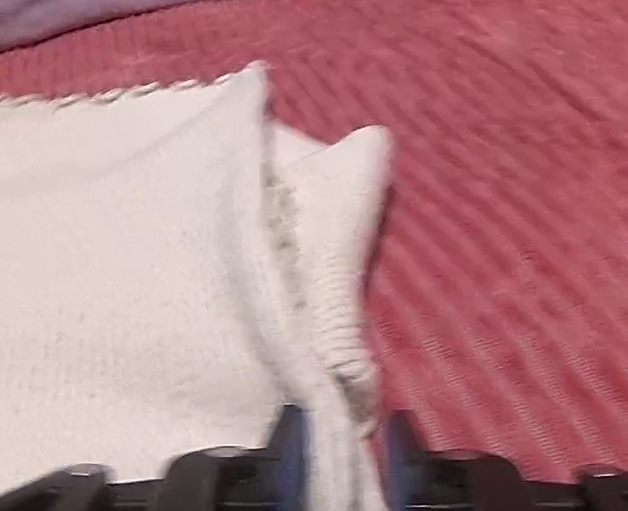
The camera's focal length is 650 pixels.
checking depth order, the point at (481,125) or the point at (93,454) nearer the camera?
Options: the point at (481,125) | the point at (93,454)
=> the point at (93,454)
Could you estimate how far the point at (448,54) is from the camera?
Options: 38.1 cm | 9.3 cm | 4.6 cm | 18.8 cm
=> 38.1 cm
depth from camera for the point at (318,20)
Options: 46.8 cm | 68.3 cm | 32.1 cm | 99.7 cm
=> 46.8 cm
